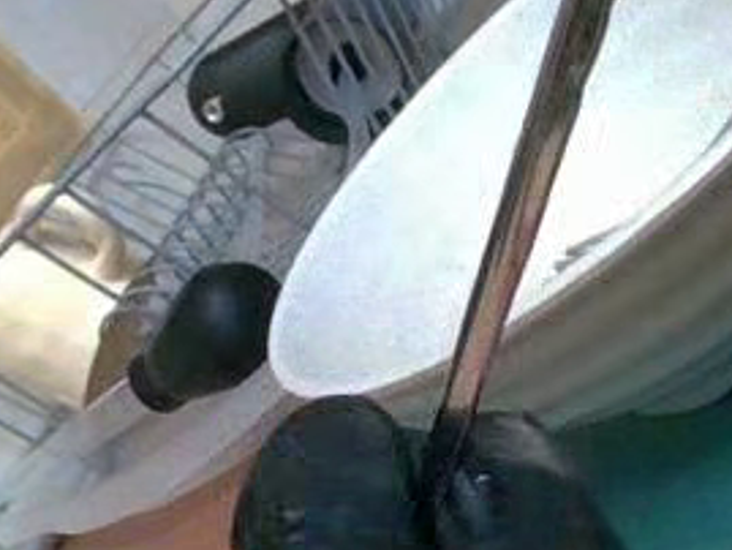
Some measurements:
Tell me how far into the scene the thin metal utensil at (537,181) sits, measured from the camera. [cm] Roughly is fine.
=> 9 centimeters
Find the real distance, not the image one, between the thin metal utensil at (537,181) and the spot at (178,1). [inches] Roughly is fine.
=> 32 inches
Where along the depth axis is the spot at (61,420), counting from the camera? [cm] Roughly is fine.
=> 55 centimeters
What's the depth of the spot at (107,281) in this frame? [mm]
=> 525 millimeters
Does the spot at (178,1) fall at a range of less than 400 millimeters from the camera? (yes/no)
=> No
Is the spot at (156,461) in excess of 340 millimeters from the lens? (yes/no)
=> Yes
